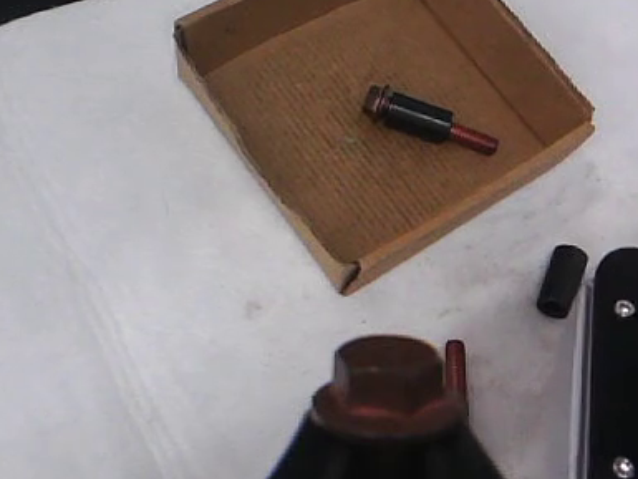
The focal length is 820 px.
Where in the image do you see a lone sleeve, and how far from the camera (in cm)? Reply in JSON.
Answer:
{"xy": [564, 280], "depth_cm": 39.5}

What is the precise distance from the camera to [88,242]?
38.9 cm

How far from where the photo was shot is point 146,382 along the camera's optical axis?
14.35 inches

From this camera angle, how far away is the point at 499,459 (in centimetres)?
36.9

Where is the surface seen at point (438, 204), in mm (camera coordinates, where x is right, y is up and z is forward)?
(62, 18, 419)

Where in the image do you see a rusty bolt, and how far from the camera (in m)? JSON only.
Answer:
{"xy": [390, 385], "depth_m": 0.100}

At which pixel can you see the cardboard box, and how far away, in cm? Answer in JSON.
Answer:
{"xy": [289, 123], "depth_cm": 42.8}

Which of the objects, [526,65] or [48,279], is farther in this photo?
[526,65]

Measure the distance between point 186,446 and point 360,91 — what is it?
0.677ft

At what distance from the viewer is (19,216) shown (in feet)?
1.28

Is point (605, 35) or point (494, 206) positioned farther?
point (605, 35)

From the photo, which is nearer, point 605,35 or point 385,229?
point 385,229

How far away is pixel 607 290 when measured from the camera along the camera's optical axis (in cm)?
22.3

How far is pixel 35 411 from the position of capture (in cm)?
35.4

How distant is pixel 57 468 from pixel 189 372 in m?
0.07

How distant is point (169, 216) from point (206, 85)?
0.213 feet

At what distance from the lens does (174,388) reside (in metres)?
0.36

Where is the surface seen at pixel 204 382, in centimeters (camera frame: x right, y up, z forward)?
(-5.0, -6.3, 36.8)

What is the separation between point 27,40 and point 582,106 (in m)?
0.29

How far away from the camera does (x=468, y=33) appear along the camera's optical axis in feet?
1.50
